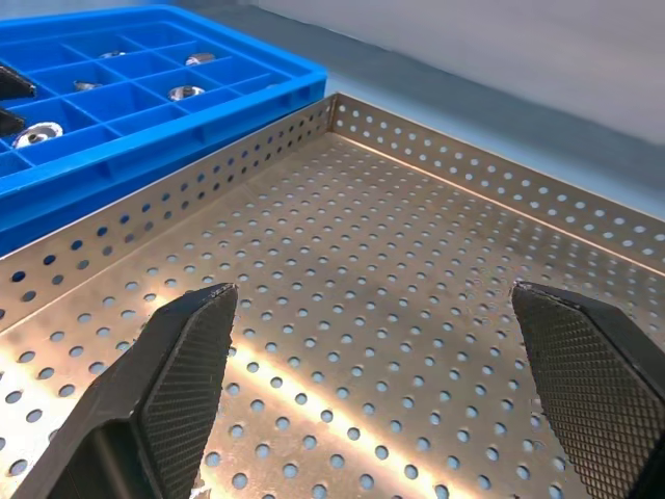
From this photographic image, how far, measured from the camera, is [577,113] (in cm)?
52.9

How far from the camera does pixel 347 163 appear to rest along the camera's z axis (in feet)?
1.31

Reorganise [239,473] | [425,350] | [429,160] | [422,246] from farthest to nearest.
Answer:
[429,160] > [422,246] > [425,350] > [239,473]

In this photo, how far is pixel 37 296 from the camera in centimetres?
22.9

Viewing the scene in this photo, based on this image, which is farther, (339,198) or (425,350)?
(339,198)

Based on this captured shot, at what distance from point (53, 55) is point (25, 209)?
0.27m

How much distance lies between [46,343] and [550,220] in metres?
0.39

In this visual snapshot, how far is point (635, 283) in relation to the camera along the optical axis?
1.079 ft

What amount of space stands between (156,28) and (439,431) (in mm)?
517

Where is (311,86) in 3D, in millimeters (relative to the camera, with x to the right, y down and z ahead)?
(-16, -151, 384)

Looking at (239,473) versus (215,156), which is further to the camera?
(215,156)

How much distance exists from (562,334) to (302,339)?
18.1cm

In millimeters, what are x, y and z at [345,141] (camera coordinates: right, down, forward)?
(18, -111, 428)

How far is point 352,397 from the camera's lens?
223mm

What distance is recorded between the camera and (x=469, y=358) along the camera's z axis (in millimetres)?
254

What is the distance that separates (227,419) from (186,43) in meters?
0.41

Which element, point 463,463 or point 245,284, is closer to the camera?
point 463,463

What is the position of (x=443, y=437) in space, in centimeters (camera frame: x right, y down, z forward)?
(6.0, 9.9, 21.4)

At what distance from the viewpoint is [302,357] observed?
238 mm

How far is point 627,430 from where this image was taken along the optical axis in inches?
2.51

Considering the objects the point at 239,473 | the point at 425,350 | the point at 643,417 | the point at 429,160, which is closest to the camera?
the point at 643,417

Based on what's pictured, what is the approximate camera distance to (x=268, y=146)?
1.176ft

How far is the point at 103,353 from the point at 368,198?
0.23 metres
